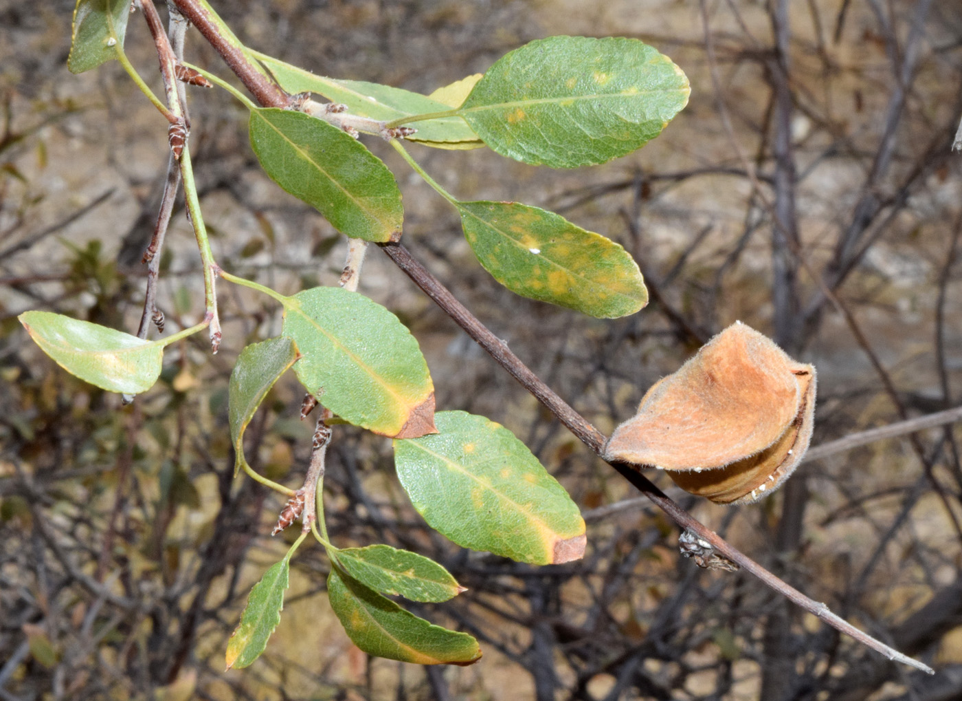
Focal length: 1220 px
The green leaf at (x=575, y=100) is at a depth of 0.10 meters.
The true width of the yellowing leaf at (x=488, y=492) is 0.01 meters.
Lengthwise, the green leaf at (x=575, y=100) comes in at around 0.02 meters.
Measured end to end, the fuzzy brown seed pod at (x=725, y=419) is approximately 0.02 meters.
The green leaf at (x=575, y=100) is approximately 0.01 meters in width.
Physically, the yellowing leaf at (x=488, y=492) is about 0.02 meters in length.
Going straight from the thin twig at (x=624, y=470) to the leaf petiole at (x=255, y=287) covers 0.03 meters.
